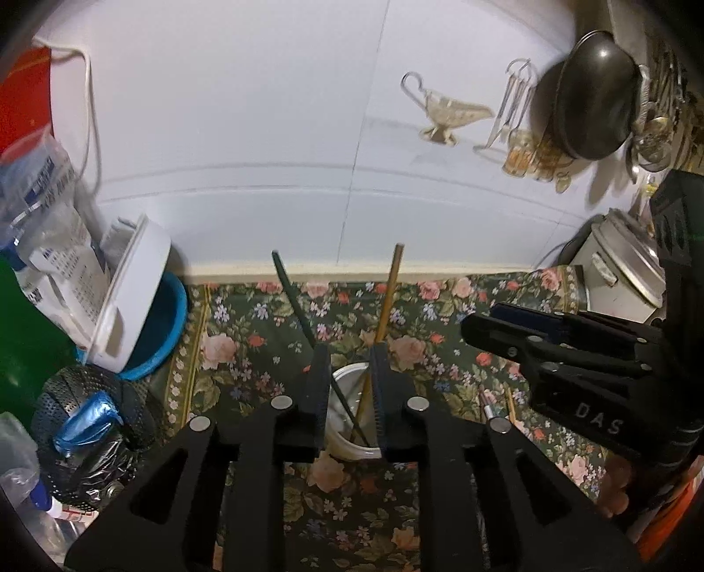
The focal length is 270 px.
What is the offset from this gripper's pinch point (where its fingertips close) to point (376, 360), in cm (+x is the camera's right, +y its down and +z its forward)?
(1.0, -0.3, -2.2)

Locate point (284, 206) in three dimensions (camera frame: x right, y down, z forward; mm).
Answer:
(-85, -96, 321)

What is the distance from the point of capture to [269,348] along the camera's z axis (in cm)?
33.8

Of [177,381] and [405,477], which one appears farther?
[177,381]

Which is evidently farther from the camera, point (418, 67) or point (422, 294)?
point (422, 294)

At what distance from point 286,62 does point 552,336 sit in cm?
31.7

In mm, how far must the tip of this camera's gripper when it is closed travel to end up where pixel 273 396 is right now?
213

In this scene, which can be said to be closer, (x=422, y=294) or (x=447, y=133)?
(x=447, y=133)

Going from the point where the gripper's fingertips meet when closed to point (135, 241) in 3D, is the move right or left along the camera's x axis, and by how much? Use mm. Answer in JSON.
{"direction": "left", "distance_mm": 203}

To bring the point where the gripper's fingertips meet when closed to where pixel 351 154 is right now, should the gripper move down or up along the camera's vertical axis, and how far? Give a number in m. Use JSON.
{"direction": "up", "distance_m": 0.183}

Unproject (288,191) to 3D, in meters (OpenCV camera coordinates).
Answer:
(-0.077, -0.111, 0.307)

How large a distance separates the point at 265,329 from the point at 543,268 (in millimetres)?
604

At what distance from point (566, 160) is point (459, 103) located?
25.0cm

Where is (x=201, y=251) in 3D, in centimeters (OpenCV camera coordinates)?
(-21.5, -4.6, 34.0)

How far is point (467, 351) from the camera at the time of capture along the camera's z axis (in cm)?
38.6

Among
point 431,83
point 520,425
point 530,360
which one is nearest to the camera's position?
point 530,360

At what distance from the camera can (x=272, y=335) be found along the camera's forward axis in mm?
353

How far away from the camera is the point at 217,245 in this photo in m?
0.340

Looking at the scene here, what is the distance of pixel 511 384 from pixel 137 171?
23.68 inches

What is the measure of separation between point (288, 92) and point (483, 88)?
228 mm

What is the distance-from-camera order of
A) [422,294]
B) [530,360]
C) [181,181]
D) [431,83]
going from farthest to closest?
[422,294], [181,181], [431,83], [530,360]

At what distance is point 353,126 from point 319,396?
274 mm

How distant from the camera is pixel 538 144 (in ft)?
0.965

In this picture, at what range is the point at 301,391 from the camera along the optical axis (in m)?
0.088

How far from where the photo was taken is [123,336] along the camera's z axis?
6.96 inches

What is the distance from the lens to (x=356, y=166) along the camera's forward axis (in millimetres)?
299

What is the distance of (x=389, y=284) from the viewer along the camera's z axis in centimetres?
23.2
